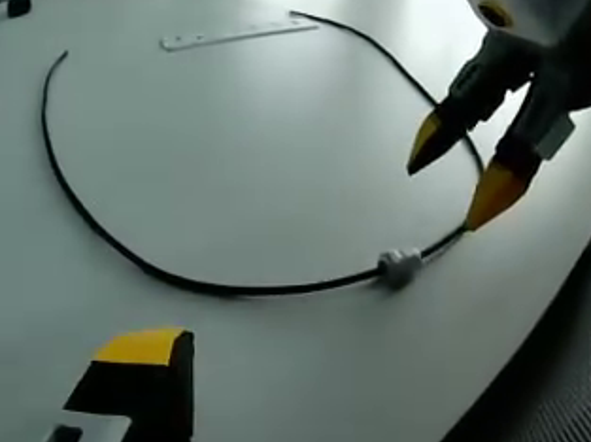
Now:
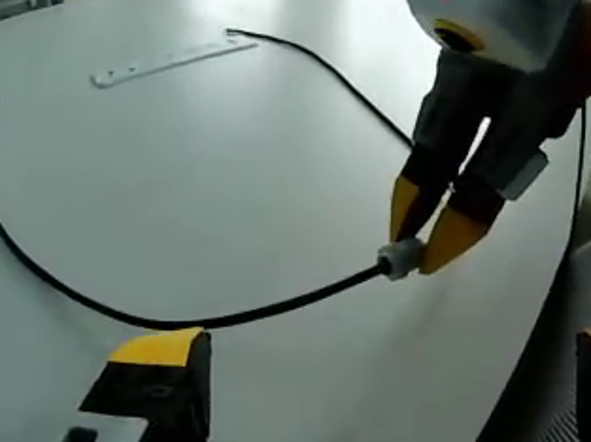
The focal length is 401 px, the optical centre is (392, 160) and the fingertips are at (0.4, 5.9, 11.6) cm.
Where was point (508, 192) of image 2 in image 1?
[542, 150]
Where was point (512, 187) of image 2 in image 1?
[545, 145]
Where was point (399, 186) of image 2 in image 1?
[424, 127]
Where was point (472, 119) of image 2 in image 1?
[506, 84]
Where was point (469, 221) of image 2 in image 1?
[511, 176]
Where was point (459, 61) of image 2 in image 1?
[498, 37]
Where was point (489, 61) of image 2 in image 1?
[516, 37]
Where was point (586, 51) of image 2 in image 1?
out of view
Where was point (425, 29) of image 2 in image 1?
[474, 10]
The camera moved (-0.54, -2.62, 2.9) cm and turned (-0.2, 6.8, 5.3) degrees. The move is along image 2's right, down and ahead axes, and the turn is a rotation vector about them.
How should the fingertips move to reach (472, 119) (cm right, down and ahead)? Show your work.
In image 1: (506, 84)
Lens distortion: too large to triangulate
Depth: about 23.7 cm
Right of the camera = (x - centre x) * depth / focal length = (472 - 392) * 23.7 / 401 = 4.7 cm
Down from the camera = (y - centre y) * depth / focal length = (119 - 160) * 23.7 / 401 = -2.4 cm
From the fingertips = (right, down, depth) - fingertips = (4.7, -2.4, 23.7) - (0.4, 5.9, 11.6) = (4.3, -8.3, 12.1) cm
Is that point where the fingertips would close? no
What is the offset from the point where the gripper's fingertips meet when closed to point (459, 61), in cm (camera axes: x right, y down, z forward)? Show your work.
In image 1: (498, 37)
Lens distortion: too large to triangulate
Depth: about 23.0 cm
Right of the camera: about 4.0 cm
Down from the camera: about -5.9 cm
From the fingertips = (right, down, depth) - fingertips = (4.0, -5.9, 23.0) - (0.4, 5.9, 11.6) = (3.6, -11.8, 11.4) cm
Is that point where the fingertips would close? no
